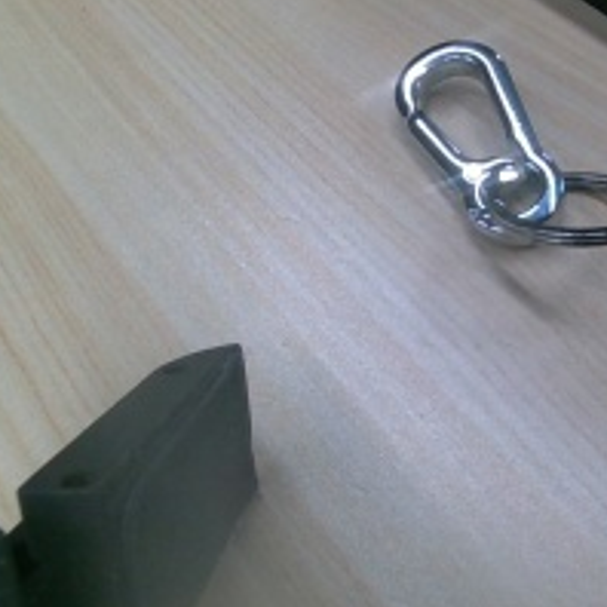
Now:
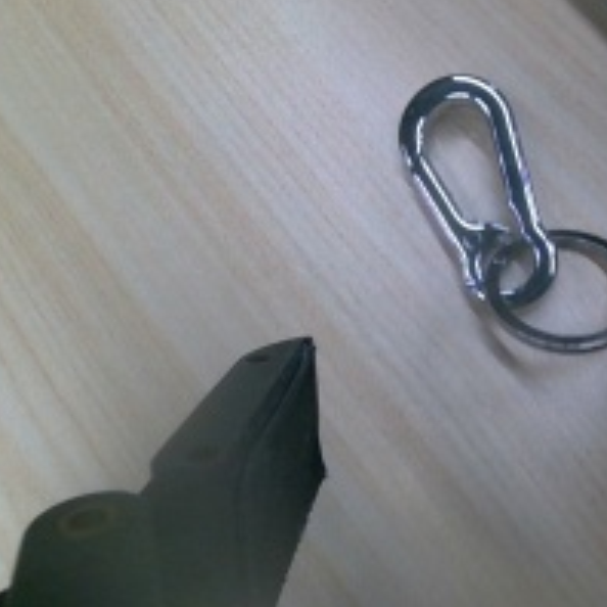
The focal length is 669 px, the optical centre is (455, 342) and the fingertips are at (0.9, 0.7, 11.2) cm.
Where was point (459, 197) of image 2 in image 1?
[456, 145]
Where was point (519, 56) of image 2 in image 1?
[508, 47]
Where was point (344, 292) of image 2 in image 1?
[340, 239]
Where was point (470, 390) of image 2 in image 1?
[480, 323]
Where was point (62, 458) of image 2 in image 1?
[15, 432]
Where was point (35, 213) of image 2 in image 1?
[18, 183]
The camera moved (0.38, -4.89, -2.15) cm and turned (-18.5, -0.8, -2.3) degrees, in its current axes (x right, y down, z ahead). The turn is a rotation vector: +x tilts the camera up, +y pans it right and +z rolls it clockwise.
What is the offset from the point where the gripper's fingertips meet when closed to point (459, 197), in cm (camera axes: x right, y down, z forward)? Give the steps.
Same point in image 1: (456, 145)
Lens distortion: small
Without the rotation = (456, 145) rotated by (18.5, 0.8, 2.3) degrees = (481, -124)
Shift in y = -124 - 197 = -321 px
Pixels from centre = -124 - 342 = -466 px
Depth = (focal length * move down - pixels from centre * move ahead) / shift = (669 * (-4.89) - (-466) * (-2.15)) / (-321) = (-3271.41 - 1001.9) / (-321) = -4273.31 / (-321) = 13.3 cm
Right of the camera = (x - centre x) * depth / focal length = (459 - 455) * 13.3 / 669 = 0.1 cm
Down from the camera = (y - centre y) * depth / focal length = (197 - 342) * 13.3 / 669 = -2.9 cm
Offset = (right, down, depth) - fingertips = (0.1, -2.9, 13.3) - (0.9, 0.7, 11.2) = (-0.8, -3.6, 2.1) cm
Between the fingers? no
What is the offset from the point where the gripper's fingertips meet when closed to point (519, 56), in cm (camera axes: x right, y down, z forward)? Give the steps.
Same point in image 1: (508, 47)
Lens distortion: small
Without the rotation = (508, 47) rotated by (18.5, 0.8, 2.3) degrees = (551, -264)
Shift in y = -264 - 56 = -320 px
Pixels from centre = -264 - 342 = -606 px
Depth = (focal length * move down - pixels from centre * move ahead) / shift = (669 * (-4.89) - (-606) * (-2.15)) / (-320) = (-3271.41 - 1302.9) / (-320) = -4574.31 / (-320) = 14.3 cm
Right of the camera = (x - centre x) * depth / focal length = (519 - 455) * 14.3 / 669 = 1.4 cm
Down from the camera = (y - centre y) * depth / focal length = (56 - 342) * 14.3 / 669 = -6.1 cm
Offset = (right, down, depth) - fingertips = (1.4, -6.1, 14.3) - (0.9, 0.7, 11.2) = (0.5, -6.8, 3.1) cm
Between the fingers? no
